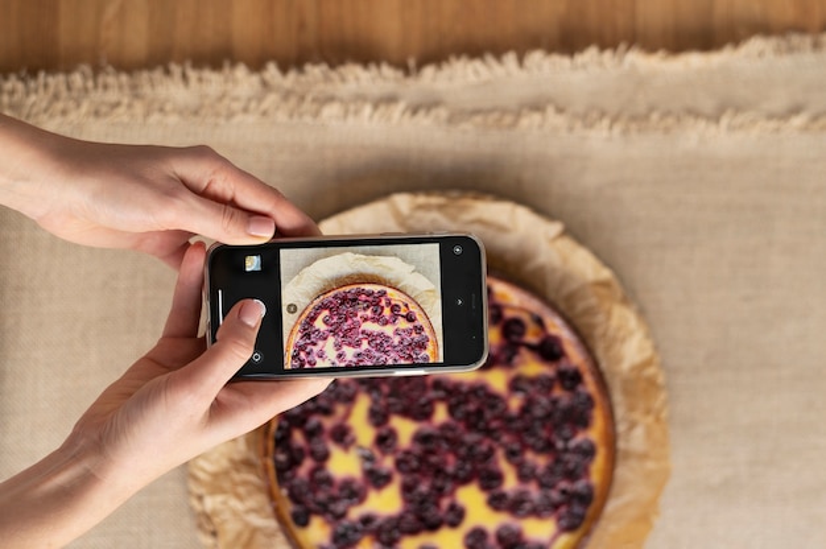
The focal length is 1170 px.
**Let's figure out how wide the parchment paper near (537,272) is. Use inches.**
Around 12.1 inches across.

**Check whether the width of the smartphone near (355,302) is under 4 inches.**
Yep

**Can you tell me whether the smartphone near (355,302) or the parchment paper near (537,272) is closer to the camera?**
The smartphone is closer.

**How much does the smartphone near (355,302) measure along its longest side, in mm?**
I make the smartphone near (355,302) about 154 millimeters.

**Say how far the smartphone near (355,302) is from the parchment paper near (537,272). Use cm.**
Estimated: 15.6 centimeters.

